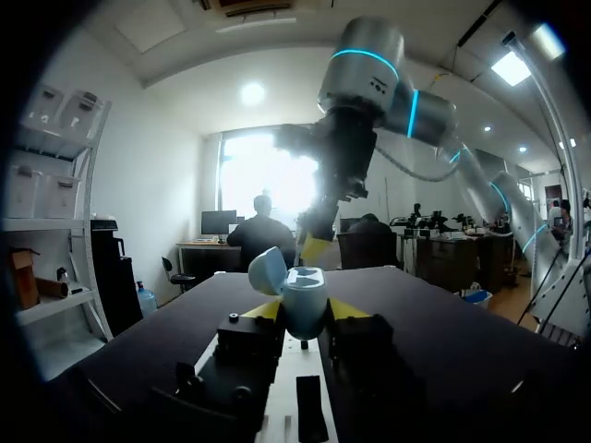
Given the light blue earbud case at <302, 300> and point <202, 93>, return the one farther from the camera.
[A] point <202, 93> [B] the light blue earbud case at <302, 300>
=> [A] point <202, 93>
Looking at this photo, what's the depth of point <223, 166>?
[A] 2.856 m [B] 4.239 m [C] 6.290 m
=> [A] 2.856 m
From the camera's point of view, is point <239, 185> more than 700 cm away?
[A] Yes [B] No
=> [B] No
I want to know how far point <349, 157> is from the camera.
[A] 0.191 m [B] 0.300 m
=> [A] 0.191 m
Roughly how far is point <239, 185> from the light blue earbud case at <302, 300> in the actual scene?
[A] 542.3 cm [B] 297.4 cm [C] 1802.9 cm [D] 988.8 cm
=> [B] 297.4 cm
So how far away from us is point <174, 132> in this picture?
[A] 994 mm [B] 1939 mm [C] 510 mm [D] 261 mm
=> [B] 1939 mm
